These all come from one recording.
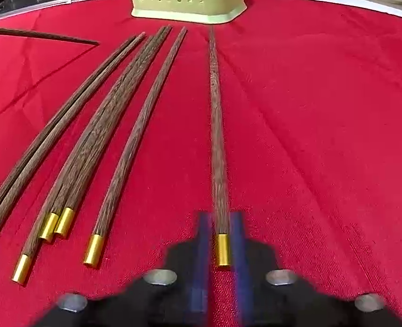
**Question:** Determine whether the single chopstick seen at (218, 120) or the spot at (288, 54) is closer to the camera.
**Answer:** the single chopstick seen at (218, 120)

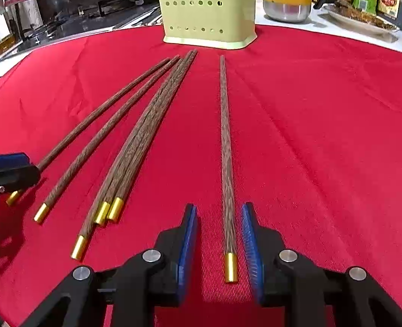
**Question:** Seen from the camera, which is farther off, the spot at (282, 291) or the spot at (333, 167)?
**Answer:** the spot at (333, 167)

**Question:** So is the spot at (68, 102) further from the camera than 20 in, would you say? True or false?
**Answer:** false

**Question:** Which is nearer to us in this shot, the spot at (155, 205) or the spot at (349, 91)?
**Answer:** the spot at (155, 205)

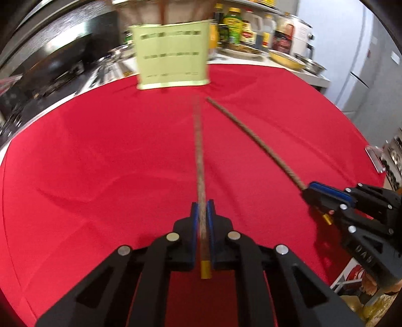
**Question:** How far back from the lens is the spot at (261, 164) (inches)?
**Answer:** 6.5 in

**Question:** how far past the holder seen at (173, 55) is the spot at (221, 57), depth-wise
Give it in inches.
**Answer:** 8.2 in

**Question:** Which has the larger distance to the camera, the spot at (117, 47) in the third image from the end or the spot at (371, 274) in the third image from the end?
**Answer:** the spot at (117, 47) in the third image from the end

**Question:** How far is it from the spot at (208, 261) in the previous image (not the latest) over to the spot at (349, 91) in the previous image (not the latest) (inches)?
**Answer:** 8.6 in

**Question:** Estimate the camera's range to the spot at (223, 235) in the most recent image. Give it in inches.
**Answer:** 3.2 in

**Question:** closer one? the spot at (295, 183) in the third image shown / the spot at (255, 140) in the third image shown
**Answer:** the spot at (295, 183) in the third image shown

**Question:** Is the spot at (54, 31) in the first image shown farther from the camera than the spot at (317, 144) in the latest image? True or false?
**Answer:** true

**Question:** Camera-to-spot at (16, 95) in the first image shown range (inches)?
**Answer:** 9.1 in

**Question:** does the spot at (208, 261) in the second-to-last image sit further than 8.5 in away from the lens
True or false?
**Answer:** false

